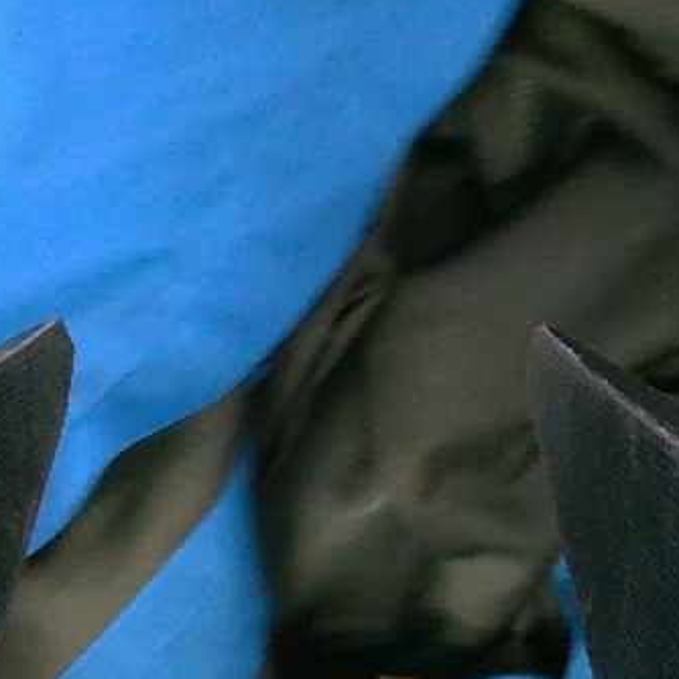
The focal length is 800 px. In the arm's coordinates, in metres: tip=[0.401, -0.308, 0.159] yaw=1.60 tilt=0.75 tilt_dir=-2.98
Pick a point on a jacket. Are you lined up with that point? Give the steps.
Jacket: pixel (657, 281)
Spot straight below the gripper: (336, 281)
Gap right in the picture ≈ 0.094 m
Gap up in the picture ≈ -0.005 m
Picture right, in the arm's axes = (cos(yaw), sin(yaw)) = (cos(1.60), sin(1.60)) = (-0.029, 1.000)
Picture up, in the arm's axes = (-sin(yaw), cos(yaw)) = (-1.000, -0.029)
Move = gap right · picture right + gap up · picture up = 0.094 · (-0.029, 1.000) + (-0.005) · (-1.000, -0.029) = (0.002, 0.094) m
Goal = tip + move = (0.401, -0.308) + (0.002, 0.094) = (0.403, -0.214) m
Distance to move = √(0.002² + 0.094²) = 0.094 m
Lined up (within 0.02 m)? 0.094 ≥ 0.02, so no
